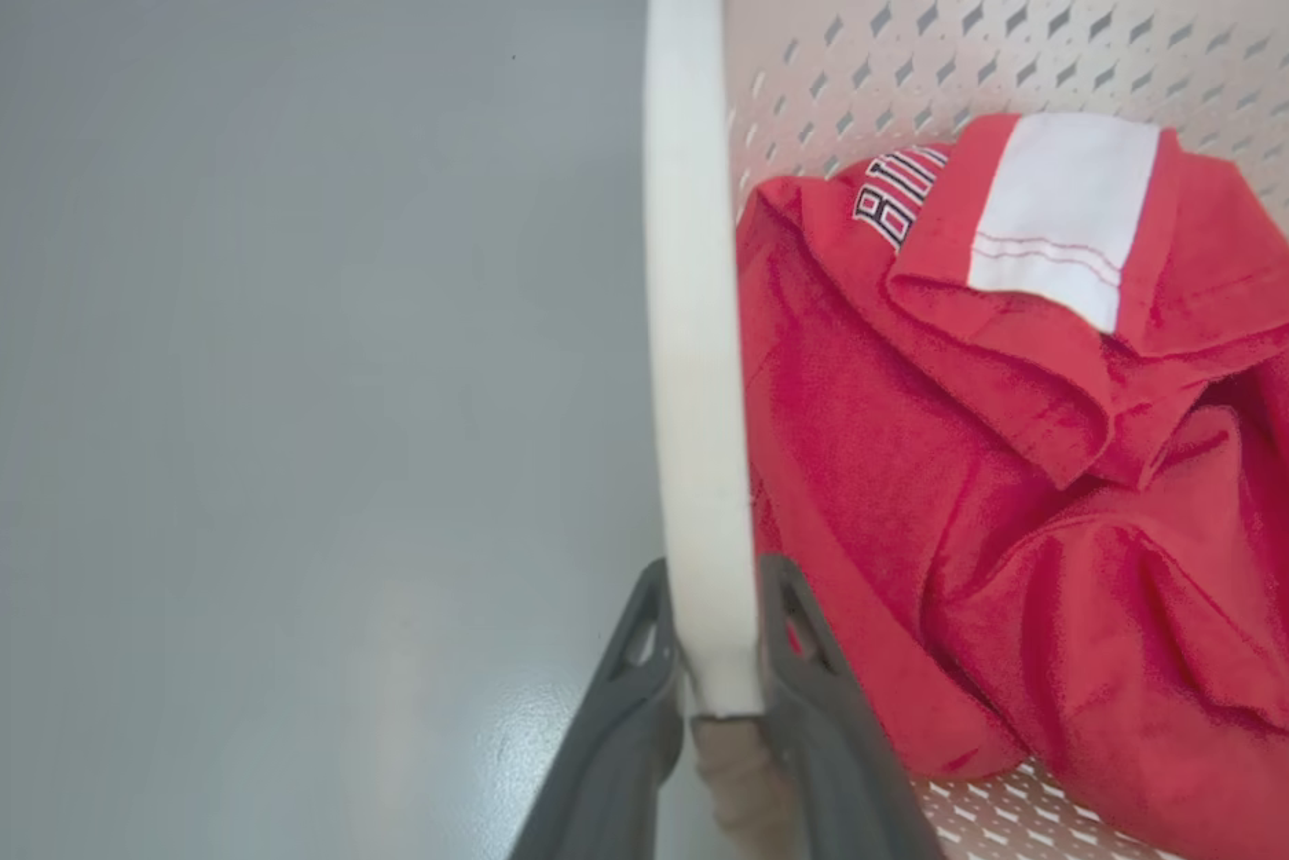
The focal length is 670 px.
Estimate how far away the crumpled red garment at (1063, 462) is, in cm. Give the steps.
Actual span: about 17.7 cm
Endpoints: (1035, 118), (1092, 810)
Apparent span = sqrt((1092 - 1035)^2 + (810 - 118)^2) = 694 px
Distance from the camera = focal length * actual span / apparent span = 670 * 17.7 / 694 = 17.1 cm
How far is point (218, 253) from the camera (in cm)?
21.4
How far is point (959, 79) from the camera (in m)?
0.176
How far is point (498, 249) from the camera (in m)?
0.224
